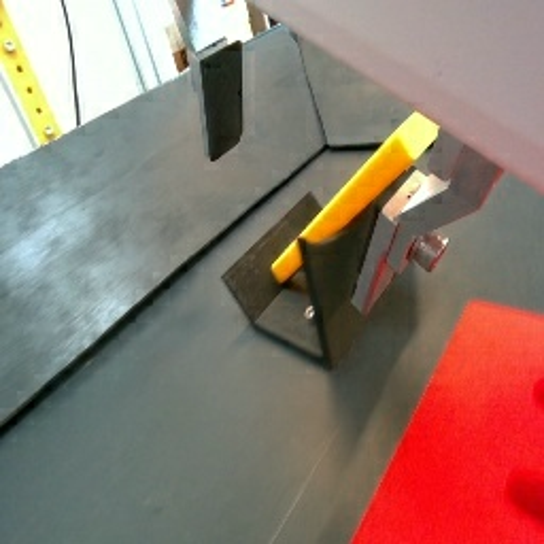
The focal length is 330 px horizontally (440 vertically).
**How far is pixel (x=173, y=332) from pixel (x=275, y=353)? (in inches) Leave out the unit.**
4.6

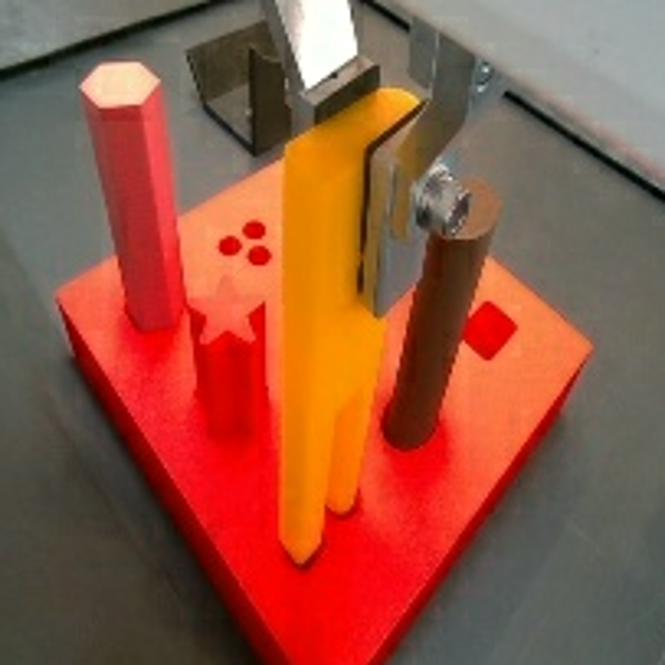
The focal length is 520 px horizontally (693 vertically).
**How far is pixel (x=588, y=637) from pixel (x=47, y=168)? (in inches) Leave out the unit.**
18.7

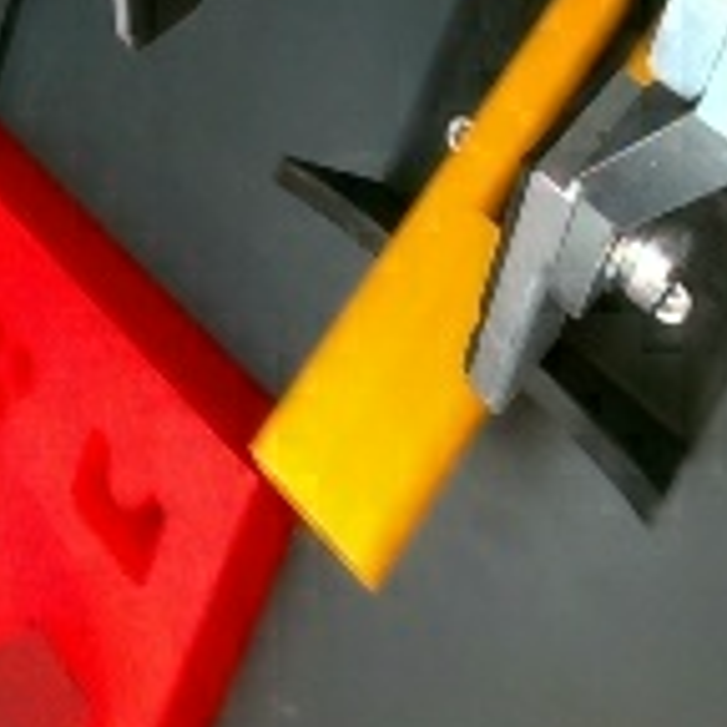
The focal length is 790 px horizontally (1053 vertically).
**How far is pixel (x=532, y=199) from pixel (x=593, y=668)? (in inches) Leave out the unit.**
7.4

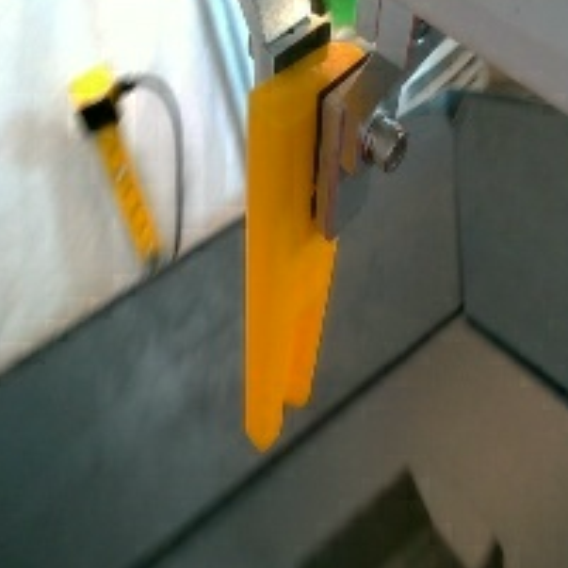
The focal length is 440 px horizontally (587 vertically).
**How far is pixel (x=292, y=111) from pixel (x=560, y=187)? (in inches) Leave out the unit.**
18.4

